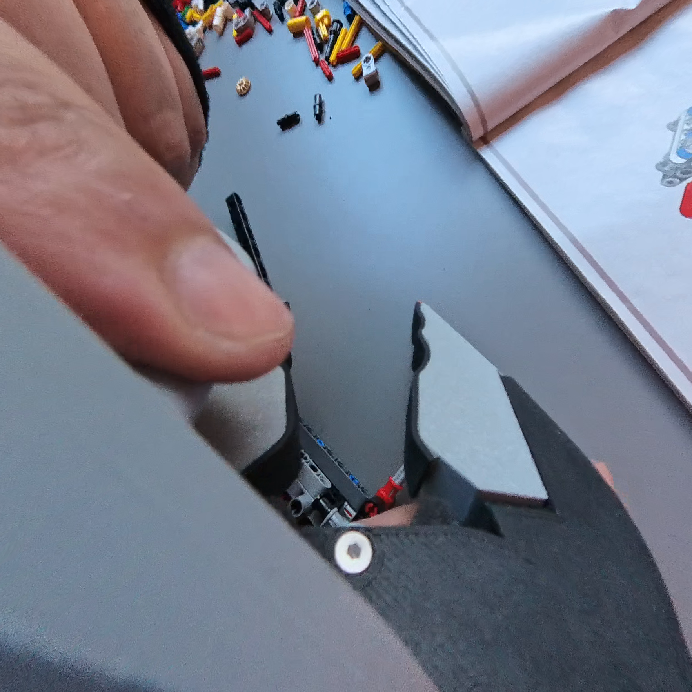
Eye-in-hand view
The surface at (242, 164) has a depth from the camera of 23.0 centimetres.
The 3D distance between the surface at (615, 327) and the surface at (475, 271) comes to 5.8 centimetres.
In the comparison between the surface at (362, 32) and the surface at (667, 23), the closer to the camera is the surface at (667, 23).
